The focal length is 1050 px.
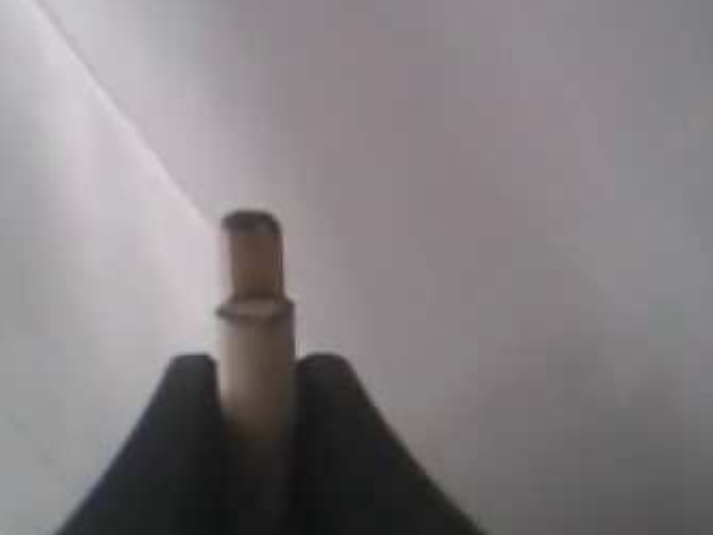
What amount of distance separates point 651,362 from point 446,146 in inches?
5.31

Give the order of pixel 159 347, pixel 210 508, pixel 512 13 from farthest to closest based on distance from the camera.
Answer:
pixel 159 347, pixel 512 13, pixel 210 508

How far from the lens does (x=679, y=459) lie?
500mm

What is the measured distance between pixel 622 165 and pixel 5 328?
11.09 inches

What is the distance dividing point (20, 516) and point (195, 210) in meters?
0.214

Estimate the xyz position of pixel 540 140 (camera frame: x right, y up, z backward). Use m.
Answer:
(0.071, 0.050, -0.421)

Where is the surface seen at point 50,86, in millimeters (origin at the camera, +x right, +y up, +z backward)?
(-124, 73, -414)

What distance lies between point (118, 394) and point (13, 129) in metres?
0.146

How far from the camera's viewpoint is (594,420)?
0.493 meters

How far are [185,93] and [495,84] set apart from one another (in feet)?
0.398

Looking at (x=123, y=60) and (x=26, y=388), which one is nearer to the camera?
(x=123, y=60)

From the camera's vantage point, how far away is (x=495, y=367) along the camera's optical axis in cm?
48.1

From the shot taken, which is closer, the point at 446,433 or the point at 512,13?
the point at 512,13

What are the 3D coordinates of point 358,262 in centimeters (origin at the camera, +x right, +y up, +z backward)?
(0.1, 0.2, -45.5)

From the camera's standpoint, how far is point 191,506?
0.087 m

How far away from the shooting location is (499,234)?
17.50 inches

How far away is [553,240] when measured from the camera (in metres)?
0.446

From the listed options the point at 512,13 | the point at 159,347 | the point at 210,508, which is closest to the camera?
the point at 210,508

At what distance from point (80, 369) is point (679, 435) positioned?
0.271m

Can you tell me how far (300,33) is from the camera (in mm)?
398

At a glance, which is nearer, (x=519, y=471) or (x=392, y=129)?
(x=392, y=129)

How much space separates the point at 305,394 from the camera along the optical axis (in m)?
0.109

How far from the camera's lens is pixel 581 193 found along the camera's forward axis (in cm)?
43.3
